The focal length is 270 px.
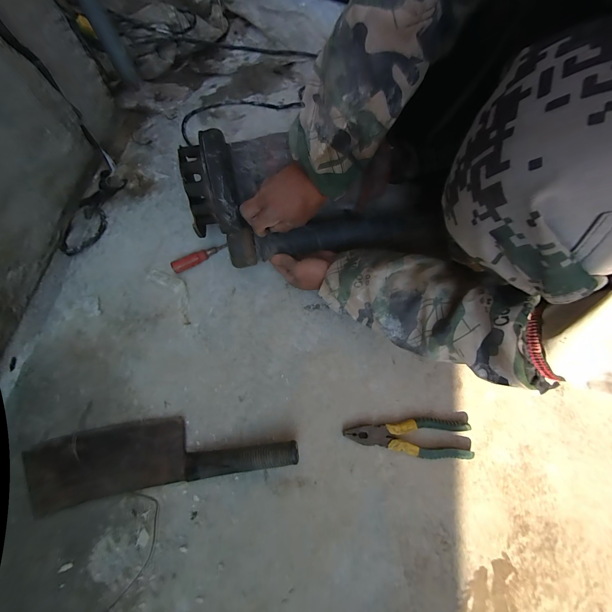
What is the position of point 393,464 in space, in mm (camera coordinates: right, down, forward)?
(134, 243, 419)

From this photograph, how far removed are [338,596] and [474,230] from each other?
0.478 m

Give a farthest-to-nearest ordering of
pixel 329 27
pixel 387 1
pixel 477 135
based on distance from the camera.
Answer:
pixel 329 27, pixel 387 1, pixel 477 135

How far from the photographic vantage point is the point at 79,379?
434 millimetres

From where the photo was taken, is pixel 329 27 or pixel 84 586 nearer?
pixel 84 586

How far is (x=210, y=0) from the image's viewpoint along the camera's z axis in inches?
28.30

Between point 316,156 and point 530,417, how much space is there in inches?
20.14

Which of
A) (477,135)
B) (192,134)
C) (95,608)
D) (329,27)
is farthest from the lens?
(329,27)

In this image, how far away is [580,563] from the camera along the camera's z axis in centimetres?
37.6

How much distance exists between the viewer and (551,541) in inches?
15.18

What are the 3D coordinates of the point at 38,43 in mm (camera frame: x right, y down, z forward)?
(-424, -417, 432)

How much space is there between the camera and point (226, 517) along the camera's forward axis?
38.8 cm

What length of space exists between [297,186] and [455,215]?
214 mm

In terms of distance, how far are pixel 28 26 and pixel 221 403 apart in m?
0.652

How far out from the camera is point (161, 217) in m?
0.530

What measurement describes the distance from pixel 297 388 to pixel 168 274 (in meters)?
0.308

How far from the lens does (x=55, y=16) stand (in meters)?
0.462

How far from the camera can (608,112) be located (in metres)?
0.121

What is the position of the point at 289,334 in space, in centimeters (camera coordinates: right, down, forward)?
(-2.9, 5.0, 47.4)

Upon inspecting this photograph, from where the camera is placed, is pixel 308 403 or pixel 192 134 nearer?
pixel 308 403

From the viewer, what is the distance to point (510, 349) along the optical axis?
25.2 cm

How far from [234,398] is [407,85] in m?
0.461
